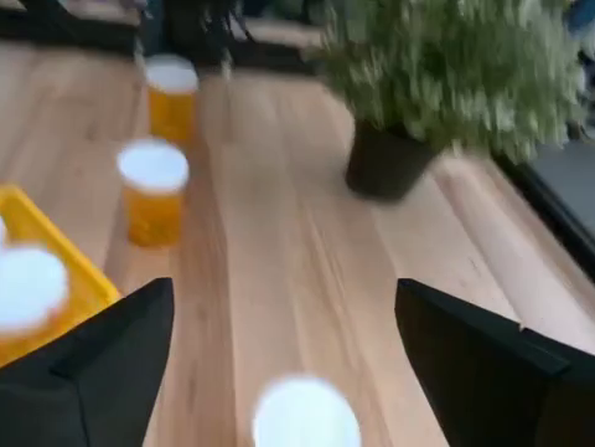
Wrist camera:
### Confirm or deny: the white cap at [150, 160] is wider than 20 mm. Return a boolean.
true

